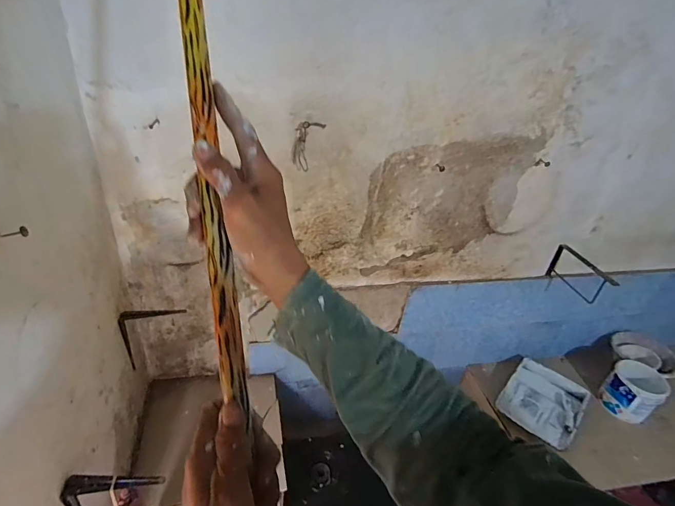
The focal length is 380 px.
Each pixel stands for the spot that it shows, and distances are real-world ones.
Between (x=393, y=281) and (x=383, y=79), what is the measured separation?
27.75 inches

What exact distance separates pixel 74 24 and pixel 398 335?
1421mm

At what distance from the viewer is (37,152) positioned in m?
0.685

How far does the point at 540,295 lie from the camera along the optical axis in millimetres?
1660

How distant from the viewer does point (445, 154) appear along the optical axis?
1192 mm

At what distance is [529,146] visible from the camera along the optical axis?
4.095ft

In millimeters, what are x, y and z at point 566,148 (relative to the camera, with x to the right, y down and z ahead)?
(737, -339, 1282)

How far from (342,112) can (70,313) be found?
0.831 m

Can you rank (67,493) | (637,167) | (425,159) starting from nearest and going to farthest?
(67,493) → (425,159) → (637,167)

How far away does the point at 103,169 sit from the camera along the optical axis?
38.96 inches

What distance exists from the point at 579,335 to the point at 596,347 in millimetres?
127

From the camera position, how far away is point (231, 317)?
308mm

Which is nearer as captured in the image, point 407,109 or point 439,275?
point 407,109

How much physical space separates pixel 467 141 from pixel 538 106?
22.4cm

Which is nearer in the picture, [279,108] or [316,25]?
[316,25]

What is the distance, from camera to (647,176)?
1.438 metres

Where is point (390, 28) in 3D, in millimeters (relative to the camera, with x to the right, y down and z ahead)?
(129, -561, 963)

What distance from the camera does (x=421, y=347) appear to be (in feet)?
5.479

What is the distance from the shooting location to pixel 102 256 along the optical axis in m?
1.012

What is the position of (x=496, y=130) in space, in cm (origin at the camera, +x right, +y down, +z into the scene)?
(48.0, -37.2, 119.2)

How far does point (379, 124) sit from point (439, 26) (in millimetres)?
272

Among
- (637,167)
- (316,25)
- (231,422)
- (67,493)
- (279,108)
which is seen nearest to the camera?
(231,422)

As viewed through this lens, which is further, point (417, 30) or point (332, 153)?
point (332, 153)
